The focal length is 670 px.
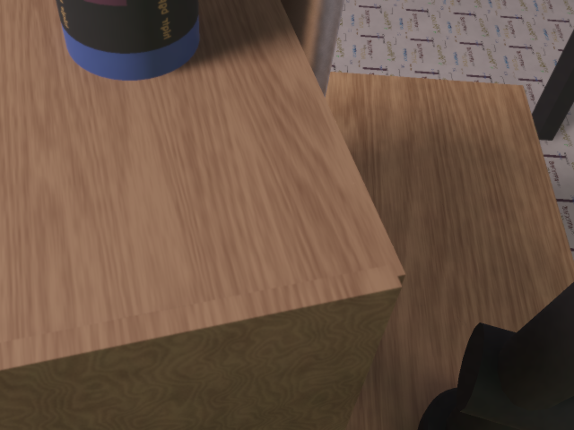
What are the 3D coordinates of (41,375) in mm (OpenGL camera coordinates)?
(-81, -53, -217)

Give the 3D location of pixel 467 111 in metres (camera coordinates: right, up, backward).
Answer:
(0.286, 0.164, -1.060)

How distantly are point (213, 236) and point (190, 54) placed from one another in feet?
0.337

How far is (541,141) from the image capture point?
1.942 meters

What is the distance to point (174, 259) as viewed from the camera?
0.780 ft

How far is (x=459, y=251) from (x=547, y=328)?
0.434 m

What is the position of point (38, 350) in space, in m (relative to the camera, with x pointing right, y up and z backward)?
(-0.080, -0.044, -0.212)

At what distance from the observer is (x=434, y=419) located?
70.6cm

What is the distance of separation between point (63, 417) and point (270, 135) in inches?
5.40

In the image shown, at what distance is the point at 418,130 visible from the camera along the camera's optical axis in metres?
1.026

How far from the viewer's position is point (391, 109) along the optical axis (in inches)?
41.34

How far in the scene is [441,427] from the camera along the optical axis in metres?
0.701

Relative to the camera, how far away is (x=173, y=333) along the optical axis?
0.219 metres

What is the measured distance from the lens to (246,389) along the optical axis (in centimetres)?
27.1

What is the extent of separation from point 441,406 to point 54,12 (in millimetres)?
571

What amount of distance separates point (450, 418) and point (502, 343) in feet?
0.502

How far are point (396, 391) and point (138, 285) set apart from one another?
58.5 centimetres

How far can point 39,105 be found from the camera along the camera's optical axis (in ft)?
0.921
